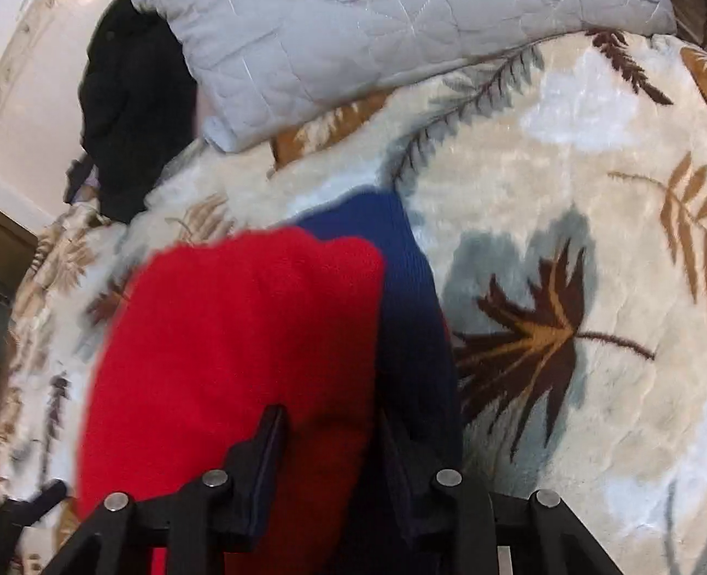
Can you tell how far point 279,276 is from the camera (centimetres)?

12.1 cm.

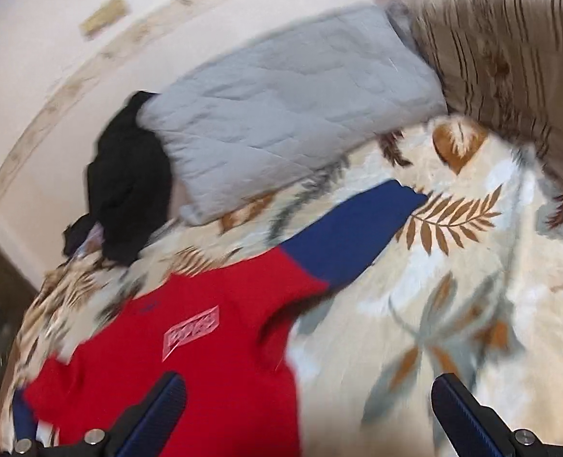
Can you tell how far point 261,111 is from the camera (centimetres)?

52.8 cm.

